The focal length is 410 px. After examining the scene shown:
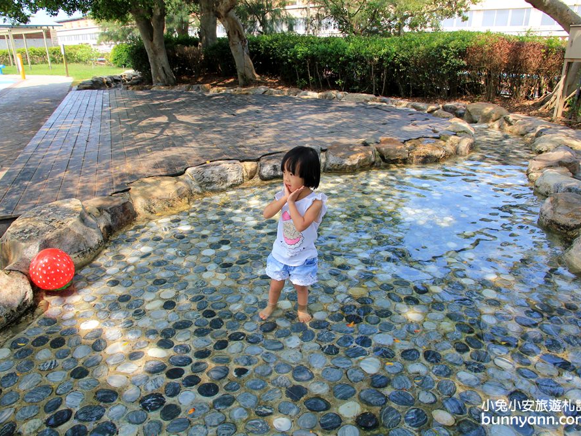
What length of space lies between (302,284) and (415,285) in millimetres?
1002

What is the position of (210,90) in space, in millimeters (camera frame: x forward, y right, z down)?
(13231, -2636, -4175)

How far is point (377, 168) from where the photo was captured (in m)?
5.90

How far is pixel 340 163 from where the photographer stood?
5670 mm

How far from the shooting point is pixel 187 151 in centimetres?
571

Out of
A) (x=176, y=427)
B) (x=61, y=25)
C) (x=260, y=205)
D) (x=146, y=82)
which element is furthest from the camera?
(x=61, y=25)

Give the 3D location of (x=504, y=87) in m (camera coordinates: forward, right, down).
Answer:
(10.10, 5.25, -3.20)

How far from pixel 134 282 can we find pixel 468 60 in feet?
31.6

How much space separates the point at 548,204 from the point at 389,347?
2.65 meters

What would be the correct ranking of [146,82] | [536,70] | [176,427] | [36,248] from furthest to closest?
[146,82], [536,70], [36,248], [176,427]

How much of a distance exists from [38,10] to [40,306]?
1111cm

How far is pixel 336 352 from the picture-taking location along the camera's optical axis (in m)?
2.43

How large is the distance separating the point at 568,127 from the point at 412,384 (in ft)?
25.3

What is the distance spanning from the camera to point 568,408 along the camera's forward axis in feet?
6.66

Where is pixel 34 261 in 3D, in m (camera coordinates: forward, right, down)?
(2.92, -1.87, 0.32)

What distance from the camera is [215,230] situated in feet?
13.1

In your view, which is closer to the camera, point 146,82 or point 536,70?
point 536,70

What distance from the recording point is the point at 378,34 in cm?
1877

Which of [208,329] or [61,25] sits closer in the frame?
[208,329]

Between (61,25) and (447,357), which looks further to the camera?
(61,25)

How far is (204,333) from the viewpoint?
258 centimetres

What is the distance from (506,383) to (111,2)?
11755 millimetres

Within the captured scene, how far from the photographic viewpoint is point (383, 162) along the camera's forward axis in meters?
6.06
